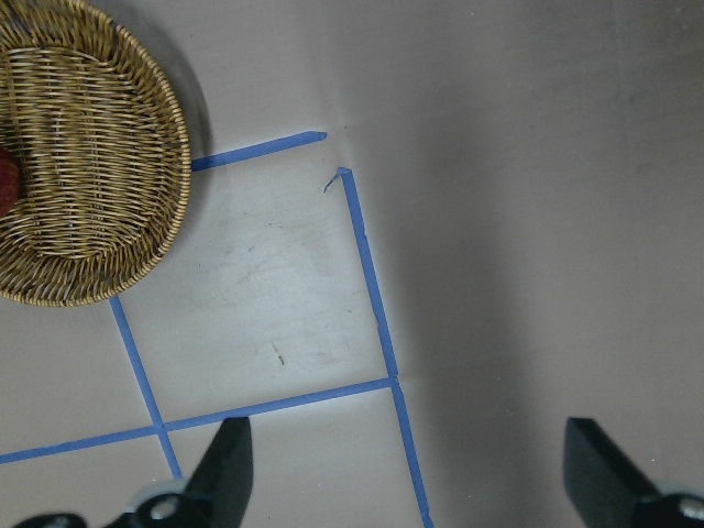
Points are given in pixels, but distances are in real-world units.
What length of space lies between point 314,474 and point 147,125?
363 millimetres

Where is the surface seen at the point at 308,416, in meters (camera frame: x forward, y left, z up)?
(0.500, 0.052, -0.148)

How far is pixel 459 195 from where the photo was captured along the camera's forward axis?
0.440 metres

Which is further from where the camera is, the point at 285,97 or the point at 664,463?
the point at 664,463

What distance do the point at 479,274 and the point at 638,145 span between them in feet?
0.555

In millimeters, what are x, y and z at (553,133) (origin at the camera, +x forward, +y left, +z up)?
(425, -159, 108)

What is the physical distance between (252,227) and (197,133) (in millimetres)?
90

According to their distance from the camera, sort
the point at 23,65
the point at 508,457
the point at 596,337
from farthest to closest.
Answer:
the point at 508,457
the point at 596,337
the point at 23,65

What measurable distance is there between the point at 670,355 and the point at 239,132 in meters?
0.442

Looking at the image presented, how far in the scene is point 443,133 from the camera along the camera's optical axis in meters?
0.426

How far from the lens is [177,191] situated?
0.412 metres

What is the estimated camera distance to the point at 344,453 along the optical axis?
0.511 metres

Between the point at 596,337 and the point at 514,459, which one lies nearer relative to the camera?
the point at 596,337

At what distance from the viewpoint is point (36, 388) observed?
49.6 cm

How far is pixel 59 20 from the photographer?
0.390 metres

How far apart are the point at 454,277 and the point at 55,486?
460 millimetres

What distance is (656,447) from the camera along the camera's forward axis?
1.652 feet

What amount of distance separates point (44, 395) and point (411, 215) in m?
0.395

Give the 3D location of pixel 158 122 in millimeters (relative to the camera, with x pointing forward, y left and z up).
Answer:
(416, 164, 115)

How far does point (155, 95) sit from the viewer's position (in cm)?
40.0

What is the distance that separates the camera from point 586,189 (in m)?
0.438

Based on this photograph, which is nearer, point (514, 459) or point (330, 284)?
point (330, 284)

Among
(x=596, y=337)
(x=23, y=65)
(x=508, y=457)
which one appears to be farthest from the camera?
(x=508, y=457)
